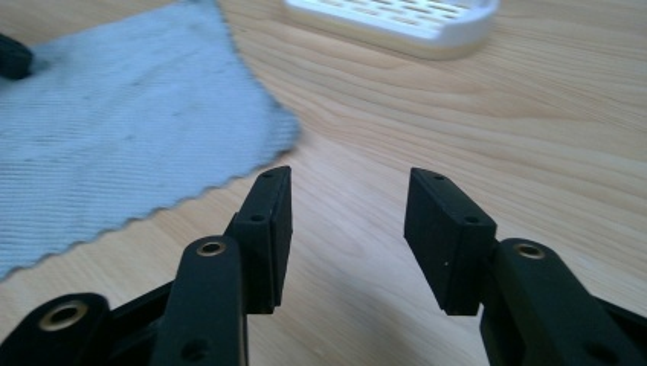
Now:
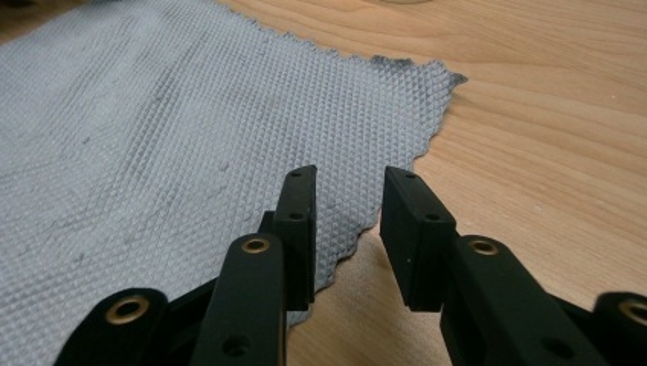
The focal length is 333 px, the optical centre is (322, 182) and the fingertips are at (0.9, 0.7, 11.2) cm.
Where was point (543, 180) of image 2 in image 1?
[588, 234]
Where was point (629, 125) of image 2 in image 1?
out of view
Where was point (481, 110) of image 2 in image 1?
[520, 164]
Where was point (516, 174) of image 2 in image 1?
[559, 227]
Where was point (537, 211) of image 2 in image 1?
[583, 263]
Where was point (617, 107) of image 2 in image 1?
out of view
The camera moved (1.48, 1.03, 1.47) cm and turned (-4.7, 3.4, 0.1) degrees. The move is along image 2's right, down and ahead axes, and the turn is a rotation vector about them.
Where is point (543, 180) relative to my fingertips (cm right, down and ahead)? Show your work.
In image 1: (588, 234)
Lens distortion: small
Without the rotation = (588, 234) rotated by (4.7, -3.4, -0.1) degrees = (555, 204)
Disparity in y = 204 - 180 = 24 px
Pixels from centre = 204 - 182 = 22 px
Depth = (focal length · move down - pixels from centre · move ahead) / disparity = (333 · 1.03 - 22 · 1.47) / 24 = (342.99 - 32.34) / 24 = 310.65 / 24 = 12.9 cm
Right of the camera = (x - centre x) · depth / focal length = (543 - 322) · 12.9 / 333 = 8.6 cm
Down from the camera = (y - centre y) · depth / focal length = (180 - 182) · 12.9 / 333 = -0.1 cm
From the fingertips = (right, down, depth) - fingertips = (8.6, -0.1, 12.9) - (0.9, 0.7, 11.2) = (7.7, -0.8, 1.7) cm
Would the fingertips close on that exact spot? no
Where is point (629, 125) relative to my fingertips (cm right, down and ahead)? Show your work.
In image 1: out of view, so can't triangulate
Depth by eye ≈ 13.9 cm
Right of the camera = (x - centre x) · depth / focal length = (629 - 322) · 13.9 / 333 = 12.8 cm
Down from the camera = (y - centre y) · depth / focal length = (125 - 182) · 13.9 / 333 = -2.4 cm
From the fingertips = (right, down, depth) - fingertips = (12.8, -2.4, 13.9) - (0.9, 0.7, 11.2) = (11.9, -3.1, 2.7) cm
Would the fingertips close on that exact spot? no
